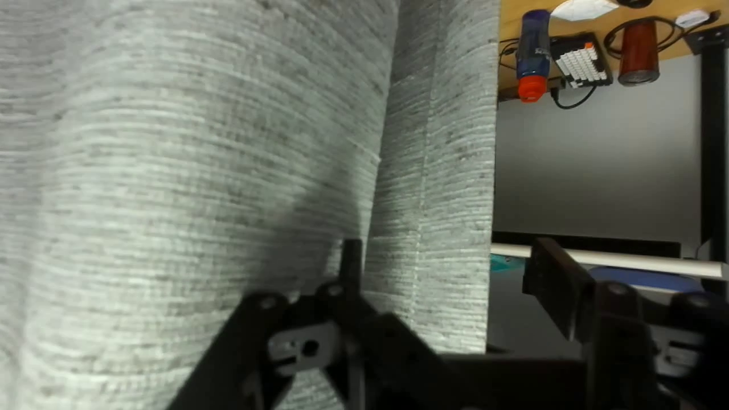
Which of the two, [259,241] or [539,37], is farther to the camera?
[539,37]

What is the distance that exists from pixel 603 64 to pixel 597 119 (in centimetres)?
17.3

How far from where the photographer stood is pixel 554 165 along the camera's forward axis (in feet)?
4.52

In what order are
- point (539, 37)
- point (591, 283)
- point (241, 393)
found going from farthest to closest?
point (539, 37) > point (591, 283) > point (241, 393)

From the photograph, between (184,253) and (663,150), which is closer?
(184,253)

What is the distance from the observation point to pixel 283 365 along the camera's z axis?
114mm

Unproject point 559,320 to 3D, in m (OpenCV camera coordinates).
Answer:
(0.064, 0.038, 0.139)

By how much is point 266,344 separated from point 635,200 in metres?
1.36

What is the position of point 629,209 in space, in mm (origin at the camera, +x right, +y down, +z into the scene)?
(757, 10, 1203)

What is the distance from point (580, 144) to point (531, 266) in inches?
52.76

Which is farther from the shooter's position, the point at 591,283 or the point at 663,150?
the point at 663,150

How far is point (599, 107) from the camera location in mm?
1306

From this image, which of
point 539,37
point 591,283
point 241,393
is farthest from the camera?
point 539,37

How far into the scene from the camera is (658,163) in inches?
46.11

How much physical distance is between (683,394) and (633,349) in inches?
1.64

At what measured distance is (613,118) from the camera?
1.27m

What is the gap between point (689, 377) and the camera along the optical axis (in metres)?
0.11

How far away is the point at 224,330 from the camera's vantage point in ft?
0.34

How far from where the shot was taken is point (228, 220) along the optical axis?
121 millimetres

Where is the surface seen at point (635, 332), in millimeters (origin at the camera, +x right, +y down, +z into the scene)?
(60, 28, 94)

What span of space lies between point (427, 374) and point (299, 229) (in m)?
0.07

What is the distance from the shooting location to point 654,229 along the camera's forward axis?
1154 millimetres

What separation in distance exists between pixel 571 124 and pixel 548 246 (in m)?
1.38
